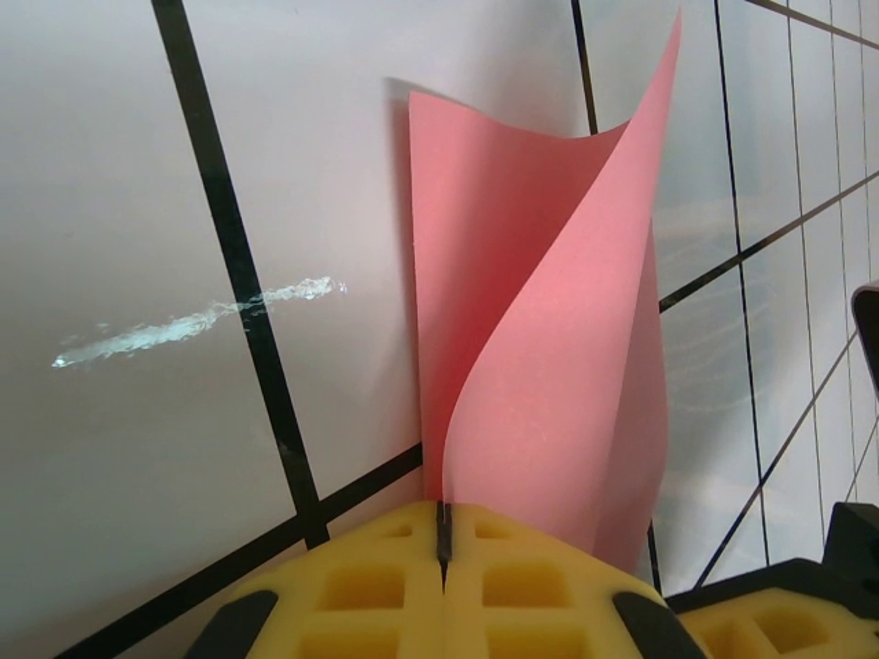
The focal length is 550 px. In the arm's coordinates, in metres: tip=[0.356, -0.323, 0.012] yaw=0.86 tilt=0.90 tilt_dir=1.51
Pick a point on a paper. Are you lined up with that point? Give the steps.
Paper: at (544, 424)
Where the gripper would land if lowered vertically: (425, 523)
Gap right in the image ~ 0.021 m
Gap up in the image ~ 0.017 m
Image right, in the arm's axes = (cos(yaw), sin(yaw)) = (cos(0.86), sin(0.86)) = (0.652, 0.758)
Image up, in the arm's axes = (-sin(yaw), cos(yaw)) = (-0.758, 0.652)
Move = gap right * image right + gap up * image up = 0.021 * (0.652, 0.758) + 0.017 * (-0.758, 0.652) = (0.001, 0.027) m
Target = tip + move = (0.356, -0.323) + (0.001, 0.027) = (0.357, -0.296) m
Distance to move = sqrt(0.001**2 + 0.027**2) = 0.027 m
Lined up (within 0.02 m)? 0.027 >= 0.02, so no
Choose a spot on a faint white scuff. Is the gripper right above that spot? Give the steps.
Faint white scuff: at (142, 337)
Where the gripper would land if lowered vertically: (425, 523)
Gap right in the image ~ -0.048 m
Gap up in the image ~ 0.033 m
Image right, in the arm's axes = (cos(yaw), sin(yaw)) = (cos(0.86), sin(0.86)) = (0.652, 0.758)
Image up, in the arm's axes = (-sin(yaw), cos(yaw)) = (-0.758, 0.652)
Move = gap right * image right + gap up * image up = -0.048 * (0.652, 0.758) + 0.033 * (-0.758, 0.652) = (-0.056, -0.015) m
Target = tip + move = (0.356, -0.323) + (-0.056, -0.015) = (0.300, -0.338) m
Distance to move = sqrt((-0.056)**2 + (-0.015)**2) = 0.058 m
Lined up (within 0.02 m)? 0.058 >= 0.02, so no
